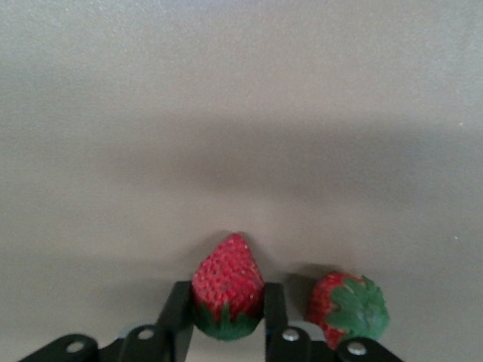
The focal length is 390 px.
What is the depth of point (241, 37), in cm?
14.5
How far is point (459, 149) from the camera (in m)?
0.161
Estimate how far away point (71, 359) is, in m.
0.104
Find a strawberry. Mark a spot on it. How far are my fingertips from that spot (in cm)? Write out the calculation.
Where the fingertips would meet: pixel (230, 305), depth ≈ 16.4 cm
Strawberry: pixel (227, 284), depth ≈ 14.3 cm
Forward = object depth - fingertip depth = 14.3 - 16.4 = -2.1 cm
Right of the fingertips ≈ 0.0 cm
Down from the fingertips ≈ -1.6 cm
Straight-line distance = sqrt(forward^2 + right^2 + down^2) = sqrt((-2.1)^2 + 0.0^2 + (-1.6)^2) = 2.6 cm
